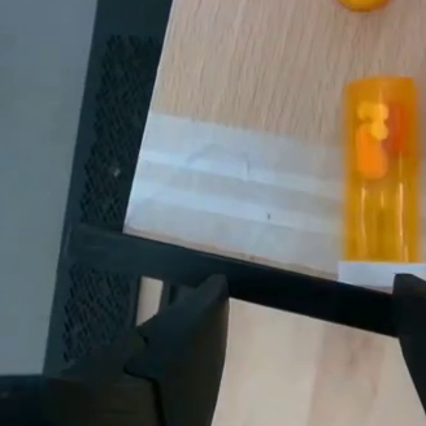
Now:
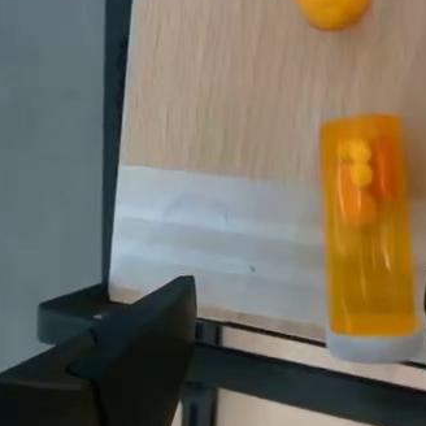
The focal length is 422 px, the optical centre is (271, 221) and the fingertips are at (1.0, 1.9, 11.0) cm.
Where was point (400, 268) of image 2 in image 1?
[410, 213]
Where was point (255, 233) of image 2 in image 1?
[274, 184]
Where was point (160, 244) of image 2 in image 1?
[181, 189]
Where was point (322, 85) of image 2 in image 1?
[347, 58]
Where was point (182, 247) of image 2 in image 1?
[203, 193]
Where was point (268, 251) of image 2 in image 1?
[285, 200]
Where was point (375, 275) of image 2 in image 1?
[388, 218]
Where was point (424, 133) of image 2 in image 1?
out of view
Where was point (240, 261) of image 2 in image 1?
[258, 208]
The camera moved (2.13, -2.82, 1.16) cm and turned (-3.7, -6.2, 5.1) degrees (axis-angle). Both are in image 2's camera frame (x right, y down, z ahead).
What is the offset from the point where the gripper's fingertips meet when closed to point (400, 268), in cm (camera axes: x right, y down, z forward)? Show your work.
In image 1: (410, 213)
Lens distortion: small
Without the rotation = (410, 213) rotated by (3.7, 6.2, -5.1) degrees = (461, 170)
Parallax in y = 170 - 268 = -98 px
Pixels from centre = 170 - 221 = -51 px
Depth = (focal length * move down - pixels from centre * move ahead) / parallax = (422 * (-2.82) - (-51) * 1.16) / (-98) = (-1190.04 - (-59.16)) / (-98) = -1130.88 / (-98) = 11.5 cm
Right of the camera = (x - centre x) * depth / focal length = (400 - 271) * 11.5 / 422 = 3.5 cm
Down from the camera = (y - centre y) * depth / focal length = (268 - 221) * 11.5 / 422 = 1.3 cm
From the fingertips = (right, down, depth) - fingertips = (3.5, 1.3, 11.5) - (1.0, 1.9, 11.0) = (2.5, -0.6, 0.5) cm
If I closed now, would that point be between the fingertips? maybe
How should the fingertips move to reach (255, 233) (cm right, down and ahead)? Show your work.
In image 1: (274, 184)
Lens distortion: small
Without the rotation = (274, 184) rotated by (3.7, 6.2, -5.1) degrees = (315, 154)
Parallax in y = 154 - 233 = -79 px
Pixels from centre = 154 - 221 = -67 px
Depth = (focal length * move down - pixels from centre * move ahead) / parallax = (422 * (-2.82) - (-67) * 1.16) / (-79) = (-1190.04 - (-77.72)) / (-79) = -1112.32 / (-79) = 14.1 cm
Right of the camera = (x - centre x) * depth / focal length = (255 - 271) * 14.1 / 422 = -0.5 cm
Down from the camera = (y - centre y) * depth / focal length = (233 - 221) * 14.1 / 422 = 0.4 cm
From the fingertips = (right, down, depth) - fingertips = (-0.5, 0.4, 14.1) - (1.0, 1.9, 11.0) = (-1.5, -1.5, 3.1) cm
If I closed now, would that point be between the fingertips? no
